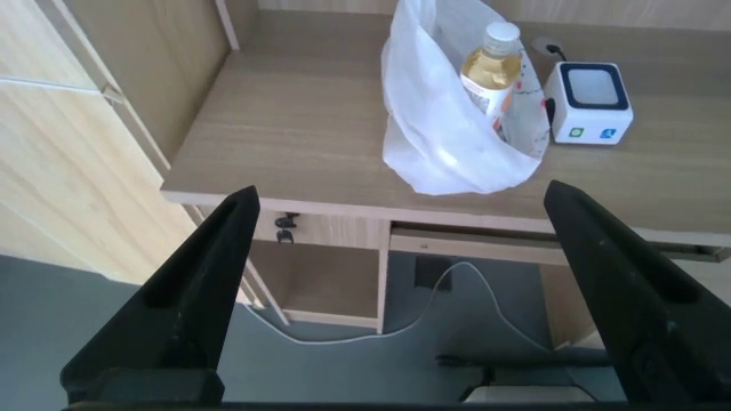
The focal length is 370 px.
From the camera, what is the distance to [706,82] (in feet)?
2.052

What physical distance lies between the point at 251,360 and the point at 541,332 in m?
0.816

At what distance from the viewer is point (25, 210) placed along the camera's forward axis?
78.7cm

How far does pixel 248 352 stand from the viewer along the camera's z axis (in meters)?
1.060

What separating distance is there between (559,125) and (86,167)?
715 mm

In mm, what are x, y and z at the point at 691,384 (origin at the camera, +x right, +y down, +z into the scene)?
(61, 32, 71)

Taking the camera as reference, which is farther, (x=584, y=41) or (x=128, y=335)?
(x=584, y=41)

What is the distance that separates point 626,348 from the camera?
3.55 inches

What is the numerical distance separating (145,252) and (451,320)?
2.677 ft

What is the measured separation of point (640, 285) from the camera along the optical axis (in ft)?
0.279

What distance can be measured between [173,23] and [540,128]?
0.533m

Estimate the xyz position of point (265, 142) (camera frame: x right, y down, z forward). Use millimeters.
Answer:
(-140, -102, 548)

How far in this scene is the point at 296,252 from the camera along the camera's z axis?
108.1cm

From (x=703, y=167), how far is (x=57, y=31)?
2.638 feet

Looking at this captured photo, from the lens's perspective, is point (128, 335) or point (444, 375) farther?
point (444, 375)

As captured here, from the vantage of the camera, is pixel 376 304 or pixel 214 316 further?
pixel 376 304

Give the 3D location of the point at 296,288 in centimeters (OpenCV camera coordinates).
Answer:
(-17.9, 20.3, 103.0)

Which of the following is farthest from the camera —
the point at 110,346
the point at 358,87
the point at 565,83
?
the point at 358,87

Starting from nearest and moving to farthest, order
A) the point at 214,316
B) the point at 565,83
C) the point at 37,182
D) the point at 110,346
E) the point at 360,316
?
the point at 110,346, the point at 214,316, the point at 565,83, the point at 37,182, the point at 360,316

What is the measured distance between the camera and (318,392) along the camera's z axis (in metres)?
1.006

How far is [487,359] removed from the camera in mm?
1043

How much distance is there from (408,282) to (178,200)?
795 millimetres

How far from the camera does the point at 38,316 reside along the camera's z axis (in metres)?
1.135
